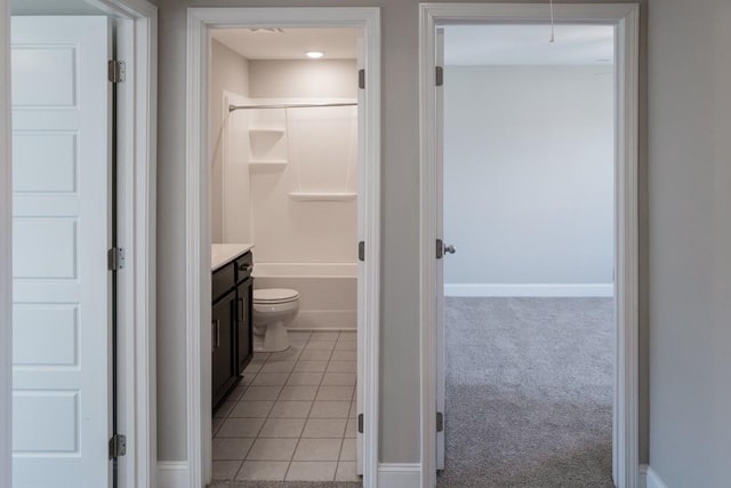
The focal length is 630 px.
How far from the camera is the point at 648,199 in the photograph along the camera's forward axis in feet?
8.16

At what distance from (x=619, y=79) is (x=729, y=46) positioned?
2.06 feet

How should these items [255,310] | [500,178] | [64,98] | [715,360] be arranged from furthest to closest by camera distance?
1. [500,178]
2. [255,310]
3. [64,98]
4. [715,360]

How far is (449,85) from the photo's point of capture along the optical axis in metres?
6.77

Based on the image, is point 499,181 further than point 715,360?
Yes

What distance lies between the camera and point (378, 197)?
2.51 meters

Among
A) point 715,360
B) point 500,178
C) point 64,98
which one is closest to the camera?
point 715,360

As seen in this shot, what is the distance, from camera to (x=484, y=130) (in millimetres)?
6812

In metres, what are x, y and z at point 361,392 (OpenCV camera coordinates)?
(-0.02, 0.62, 2.62)

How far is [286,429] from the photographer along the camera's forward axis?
3289mm

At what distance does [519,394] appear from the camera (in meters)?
3.76

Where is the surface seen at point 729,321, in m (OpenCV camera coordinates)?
(1.10, 0.24, 1.90)

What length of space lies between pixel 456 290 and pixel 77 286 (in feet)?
16.5

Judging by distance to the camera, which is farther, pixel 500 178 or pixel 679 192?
pixel 500 178

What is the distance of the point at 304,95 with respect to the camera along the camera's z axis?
18.5ft

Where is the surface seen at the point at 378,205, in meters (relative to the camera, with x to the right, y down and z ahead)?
(0.05, -0.16, 2.51)

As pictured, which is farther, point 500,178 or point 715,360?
point 500,178

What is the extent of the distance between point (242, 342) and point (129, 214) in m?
1.68

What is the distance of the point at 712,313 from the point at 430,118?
1.22 meters

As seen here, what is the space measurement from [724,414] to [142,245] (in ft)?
6.88

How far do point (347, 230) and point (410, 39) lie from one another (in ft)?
10.9

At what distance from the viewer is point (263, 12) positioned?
8.19ft

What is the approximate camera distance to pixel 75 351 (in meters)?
2.39
